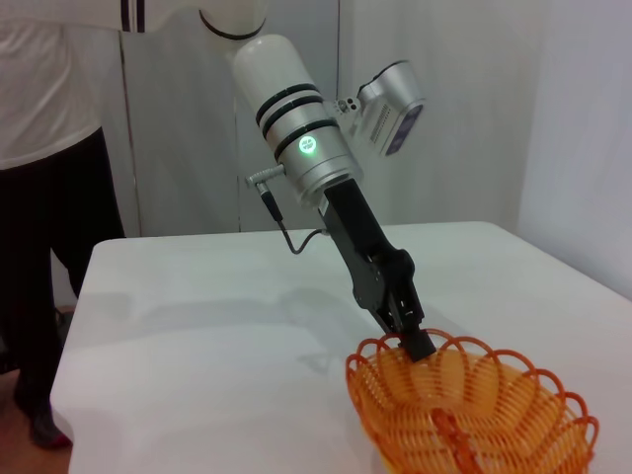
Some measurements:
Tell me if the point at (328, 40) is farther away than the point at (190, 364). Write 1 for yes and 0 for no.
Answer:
1
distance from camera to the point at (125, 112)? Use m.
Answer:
1.97 metres
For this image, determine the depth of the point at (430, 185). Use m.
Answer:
1.52 metres
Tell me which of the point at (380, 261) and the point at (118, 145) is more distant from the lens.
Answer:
The point at (118, 145)
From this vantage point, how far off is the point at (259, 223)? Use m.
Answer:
2.23 metres
